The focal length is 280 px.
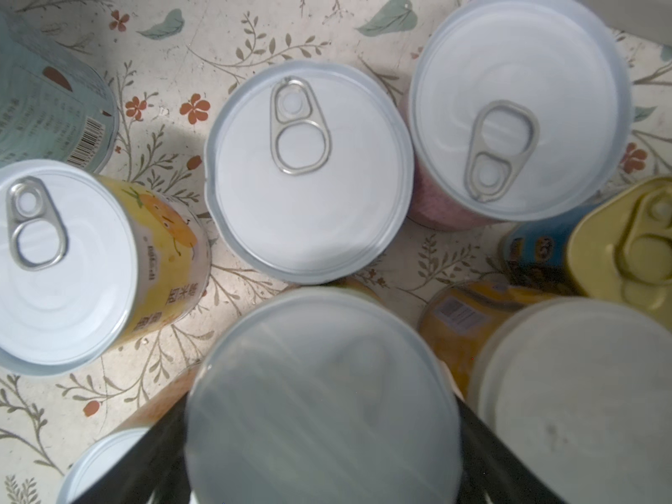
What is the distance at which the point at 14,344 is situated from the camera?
10.1 centimetres

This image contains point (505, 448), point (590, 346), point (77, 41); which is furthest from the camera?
point (77, 41)

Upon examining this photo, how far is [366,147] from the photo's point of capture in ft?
0.331

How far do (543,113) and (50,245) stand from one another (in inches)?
7.24

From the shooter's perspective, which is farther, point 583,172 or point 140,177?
point 140,177

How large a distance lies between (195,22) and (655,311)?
254 mm

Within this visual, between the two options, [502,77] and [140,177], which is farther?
[140,177]

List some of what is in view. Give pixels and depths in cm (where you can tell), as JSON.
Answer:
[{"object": "blurred white-topped can", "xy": [326, 371]}, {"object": "gold tin", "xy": [653, 253], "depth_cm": 11.4}]

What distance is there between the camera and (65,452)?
161 millimetres

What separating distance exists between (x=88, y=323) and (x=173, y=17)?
164mm

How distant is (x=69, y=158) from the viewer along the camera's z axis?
0.458ft

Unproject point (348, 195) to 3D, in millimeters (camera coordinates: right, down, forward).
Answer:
(4, -19, 101)

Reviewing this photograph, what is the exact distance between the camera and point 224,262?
0.161m

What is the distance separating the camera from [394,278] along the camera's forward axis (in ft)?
0.529

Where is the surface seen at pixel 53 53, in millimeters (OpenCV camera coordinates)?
(-133, -88, 124)

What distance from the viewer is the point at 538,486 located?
6.0cm

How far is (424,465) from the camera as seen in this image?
2.81 inches

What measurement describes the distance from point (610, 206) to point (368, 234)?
0.312 ft
